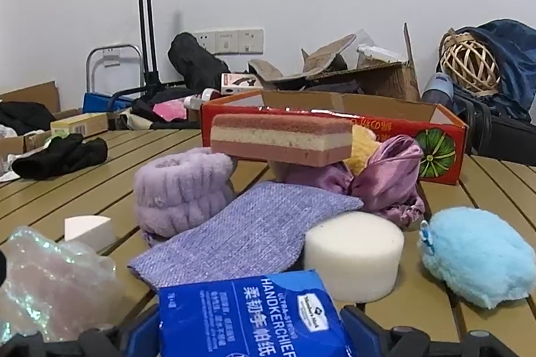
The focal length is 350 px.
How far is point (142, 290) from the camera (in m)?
0.21
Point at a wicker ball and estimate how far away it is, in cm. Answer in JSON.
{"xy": [466, 59], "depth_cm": 77.9}
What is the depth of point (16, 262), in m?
0.13
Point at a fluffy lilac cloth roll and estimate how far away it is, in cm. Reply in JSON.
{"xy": [181, 190], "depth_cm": 24.7}
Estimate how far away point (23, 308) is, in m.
0.12
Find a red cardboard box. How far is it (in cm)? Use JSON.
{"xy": [437, 129], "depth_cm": 34.8}
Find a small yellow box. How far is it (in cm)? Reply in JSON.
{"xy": [89, 125], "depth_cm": 67.6}
